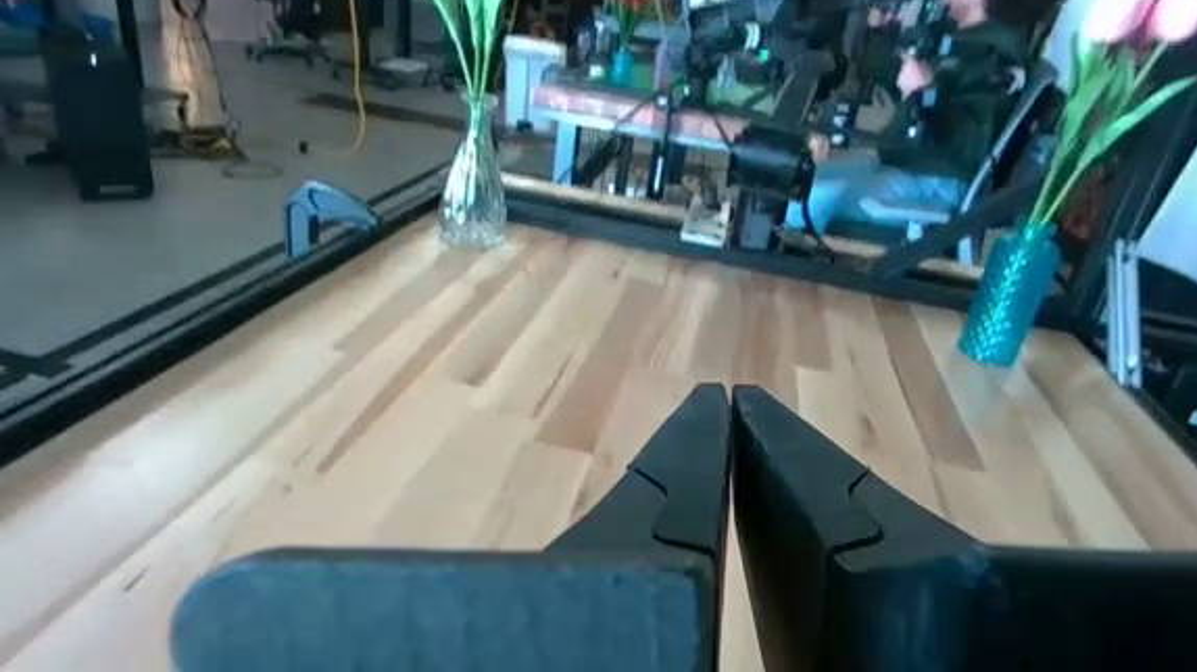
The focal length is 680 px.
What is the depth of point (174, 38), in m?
3.59
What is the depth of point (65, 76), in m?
2.58
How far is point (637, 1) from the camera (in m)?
2.06
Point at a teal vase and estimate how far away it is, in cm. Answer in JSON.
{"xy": [1027, 255], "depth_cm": 59.8}
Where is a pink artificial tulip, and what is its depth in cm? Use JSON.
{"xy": [1183, 7], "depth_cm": 46.9}
